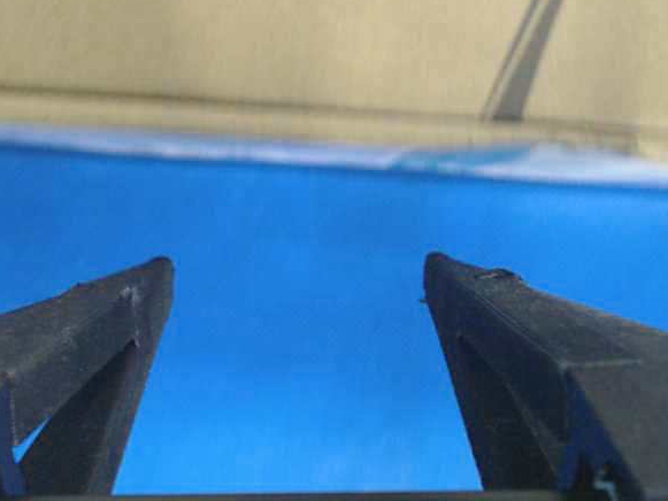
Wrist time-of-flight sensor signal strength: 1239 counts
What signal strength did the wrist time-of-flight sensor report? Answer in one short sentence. It reported a signal strength of 1239 counts.
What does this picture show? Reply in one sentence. Two dark gripper fingers are spread apart in front of a plain bright blue surface, with a pale strip and a beige area beyond it.
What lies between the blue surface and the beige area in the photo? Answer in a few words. A pale, whitish strip
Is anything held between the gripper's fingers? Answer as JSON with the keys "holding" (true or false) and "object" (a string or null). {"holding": false, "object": null}
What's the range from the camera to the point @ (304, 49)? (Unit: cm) 11.4 cm
